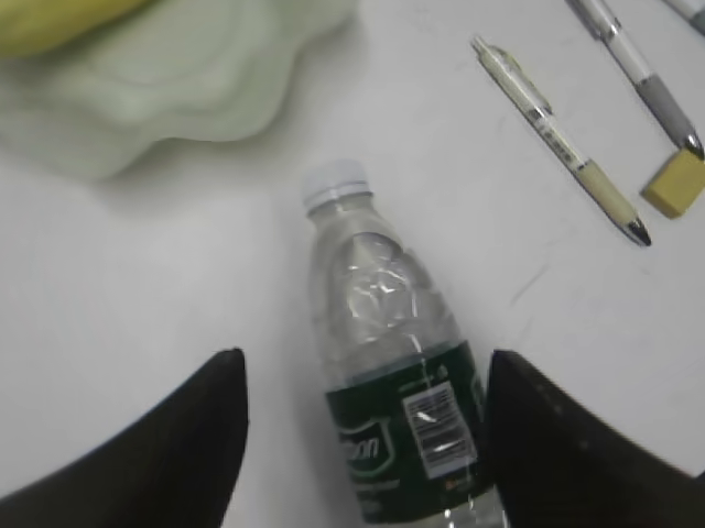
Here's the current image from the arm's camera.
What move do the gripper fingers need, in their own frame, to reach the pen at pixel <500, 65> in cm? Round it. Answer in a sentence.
Move 8 cm to the right, 6 cm up and 22 cm forward.
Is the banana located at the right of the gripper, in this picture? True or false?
False
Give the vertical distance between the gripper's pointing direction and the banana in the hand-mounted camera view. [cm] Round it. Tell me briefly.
Just 8 cm up.
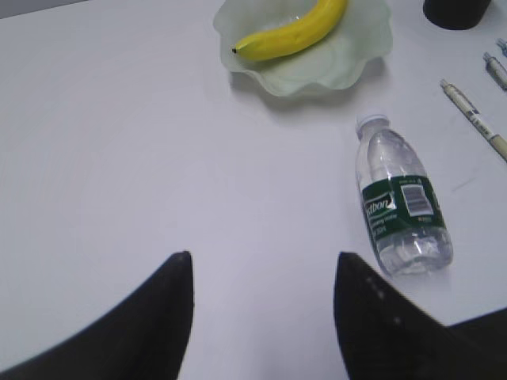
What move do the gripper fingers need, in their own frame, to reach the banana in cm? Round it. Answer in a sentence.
Move 4 cm to the right, 6 cm up and 41 cm forward.
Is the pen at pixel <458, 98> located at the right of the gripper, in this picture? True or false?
True
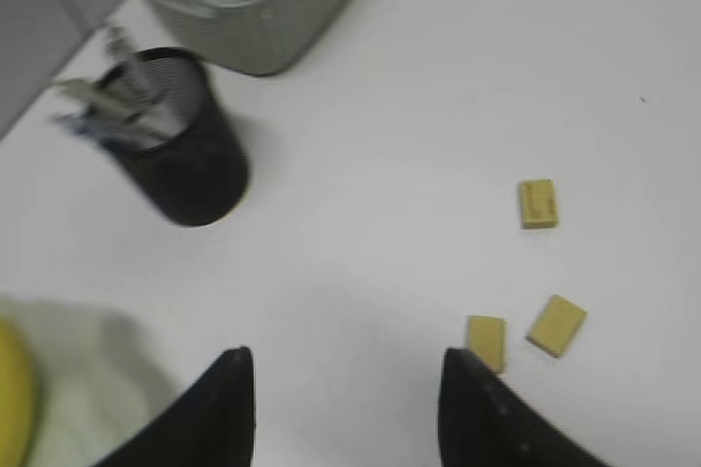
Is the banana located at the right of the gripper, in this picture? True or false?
False
